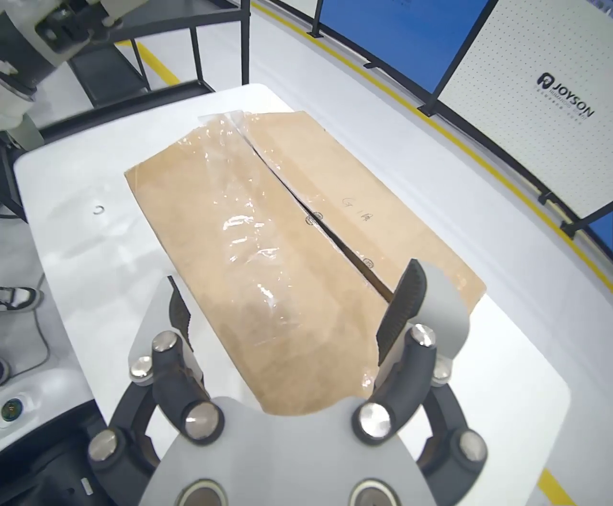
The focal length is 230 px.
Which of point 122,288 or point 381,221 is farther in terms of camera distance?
point 122,288

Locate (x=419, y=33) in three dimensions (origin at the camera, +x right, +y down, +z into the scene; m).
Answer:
(0.944, -1.785, 1.658)

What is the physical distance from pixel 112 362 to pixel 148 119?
48.6cm

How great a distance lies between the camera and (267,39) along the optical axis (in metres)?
2.00

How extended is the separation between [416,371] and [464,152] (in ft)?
7.50

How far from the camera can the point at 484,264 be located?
1.30 meters

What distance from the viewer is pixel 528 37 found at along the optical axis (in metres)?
1.22

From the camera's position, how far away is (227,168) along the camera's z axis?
220 millimetres

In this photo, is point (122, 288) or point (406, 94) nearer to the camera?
point (122, 288)

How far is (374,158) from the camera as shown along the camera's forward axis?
1524 mm

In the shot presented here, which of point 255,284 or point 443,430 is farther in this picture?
point 255,284

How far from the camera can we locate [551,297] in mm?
1290

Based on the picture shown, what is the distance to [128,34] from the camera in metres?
0.46

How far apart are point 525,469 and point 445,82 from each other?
7.860 feet

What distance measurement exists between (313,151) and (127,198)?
0.34 meters

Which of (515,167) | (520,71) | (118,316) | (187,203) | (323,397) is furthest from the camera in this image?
(515,167)

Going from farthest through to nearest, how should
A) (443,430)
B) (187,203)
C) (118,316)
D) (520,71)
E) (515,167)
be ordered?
(515,167) > (520,71) > (118,316) > (187,203) > (443,430)

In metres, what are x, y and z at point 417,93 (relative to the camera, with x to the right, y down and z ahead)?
(1.040, -1.461, 1.944)

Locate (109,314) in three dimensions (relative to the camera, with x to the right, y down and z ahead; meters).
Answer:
(-0.255, 0.076, 0.302)

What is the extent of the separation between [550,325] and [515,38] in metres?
1.82

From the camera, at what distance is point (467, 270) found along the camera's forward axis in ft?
0.76

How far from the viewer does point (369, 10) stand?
1793mm

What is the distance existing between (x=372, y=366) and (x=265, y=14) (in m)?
3.48
